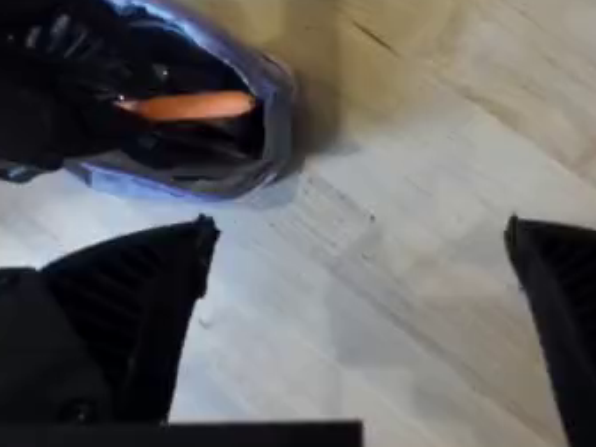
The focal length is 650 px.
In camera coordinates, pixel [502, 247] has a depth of 38.0 centimetres.
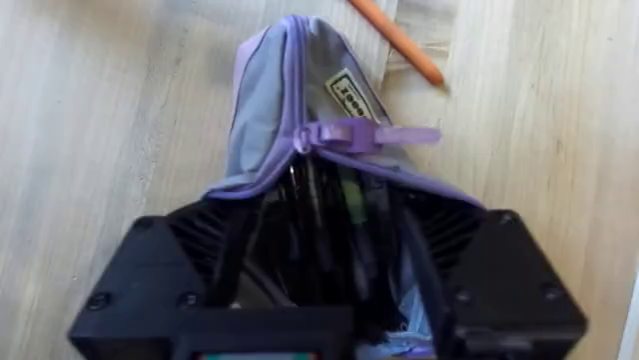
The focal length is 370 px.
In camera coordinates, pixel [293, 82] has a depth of 20.7 centimetres.
